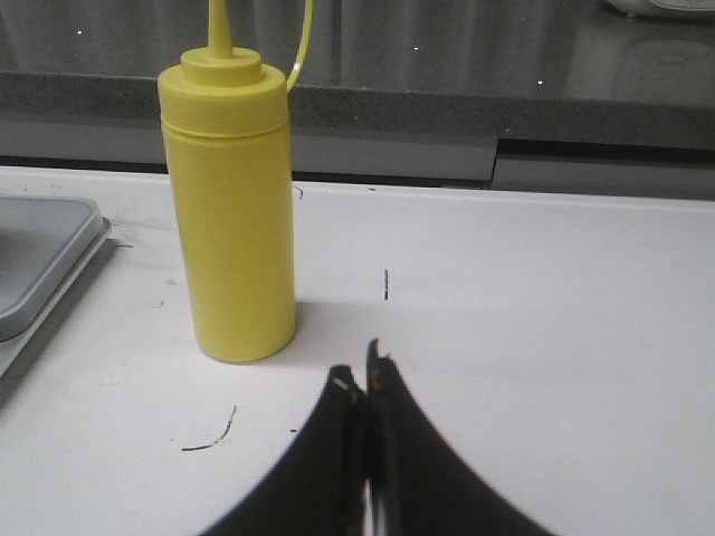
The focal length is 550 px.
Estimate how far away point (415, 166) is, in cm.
53.6
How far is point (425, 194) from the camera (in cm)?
52.6
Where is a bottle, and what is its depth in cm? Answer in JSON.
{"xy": [225, 99], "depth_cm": 24.9}
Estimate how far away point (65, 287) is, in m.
0.355
